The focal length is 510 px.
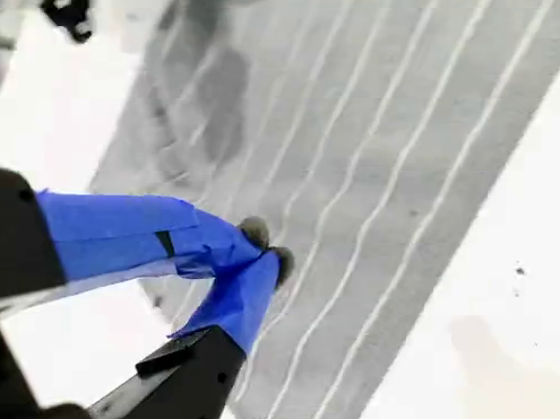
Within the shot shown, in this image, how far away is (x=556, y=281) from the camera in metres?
0.191

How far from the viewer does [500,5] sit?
0.716 ft

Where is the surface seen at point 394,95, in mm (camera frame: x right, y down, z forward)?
(57, -57, 253)

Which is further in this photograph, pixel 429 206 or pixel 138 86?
pixel 138 86

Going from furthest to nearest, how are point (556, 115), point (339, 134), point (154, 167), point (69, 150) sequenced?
point (69, 150) > point (154, 167) > point (339, 134) > point (556, 115)

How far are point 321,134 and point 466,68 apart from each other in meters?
0.088

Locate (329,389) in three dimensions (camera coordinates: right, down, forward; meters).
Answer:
(0.025, 0.091, 0.257)

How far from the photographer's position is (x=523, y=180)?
0.204 m

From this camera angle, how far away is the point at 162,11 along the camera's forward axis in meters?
0.452

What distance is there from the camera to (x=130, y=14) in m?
0.495

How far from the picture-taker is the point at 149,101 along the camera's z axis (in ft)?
1.476

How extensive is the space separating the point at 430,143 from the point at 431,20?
0.061 meters

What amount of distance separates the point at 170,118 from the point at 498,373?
31.2 centimetres

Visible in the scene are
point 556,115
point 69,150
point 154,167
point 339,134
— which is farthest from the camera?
point 69,150

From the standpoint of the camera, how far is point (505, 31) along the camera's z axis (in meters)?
0.215

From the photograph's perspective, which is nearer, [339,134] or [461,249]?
[461,249]

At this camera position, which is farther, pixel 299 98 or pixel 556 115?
pixel 299 98

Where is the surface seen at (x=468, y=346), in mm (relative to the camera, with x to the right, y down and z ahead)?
(79, 58, 211)

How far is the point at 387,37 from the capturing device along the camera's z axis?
0.855 feet

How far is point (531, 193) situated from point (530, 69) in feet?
0.170

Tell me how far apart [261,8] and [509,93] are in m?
0.191

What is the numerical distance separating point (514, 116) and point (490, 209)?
0.131 feet

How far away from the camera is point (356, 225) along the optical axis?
25.8cm
